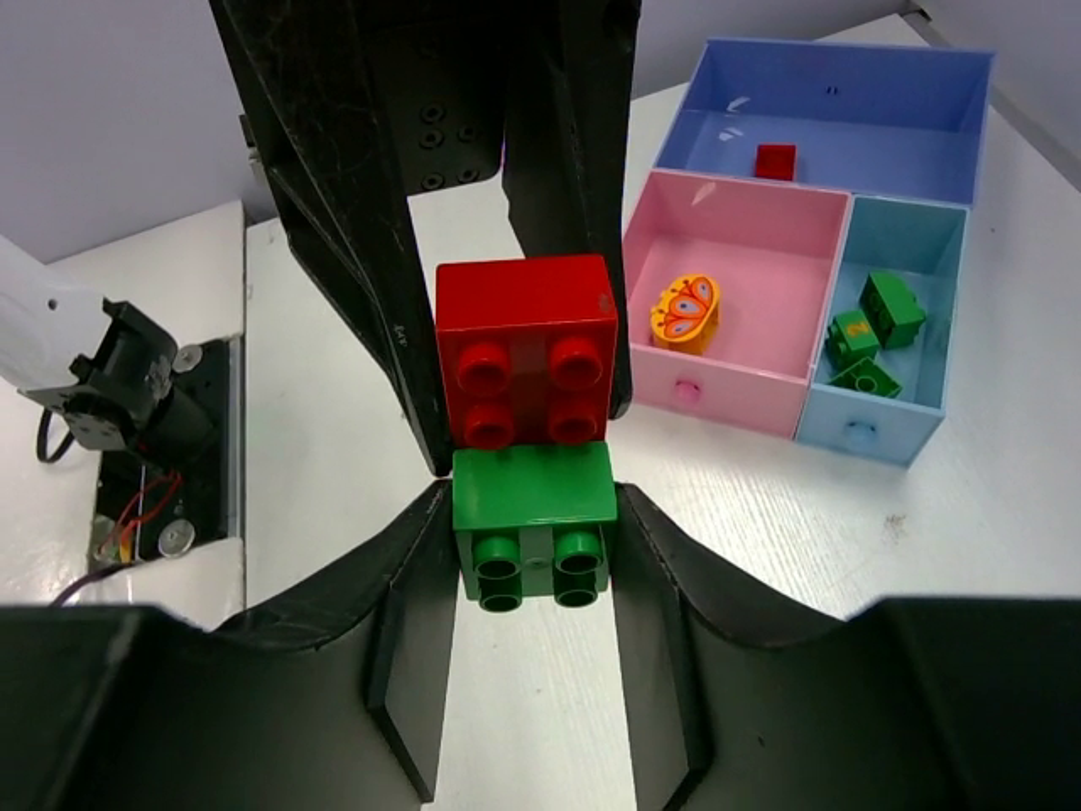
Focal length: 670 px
Measured across, the square red studded plastic brick seen at (x=524, y=325) comes to 3 centimeters.
The estimated width of the green lego seen at (x=534, y=506) is 3 centimeters.
Out of the green studded plastic brick seen at (x=850, y=337) and the green lego seen at (x=534, y=506), closest to the camera is the green lego.
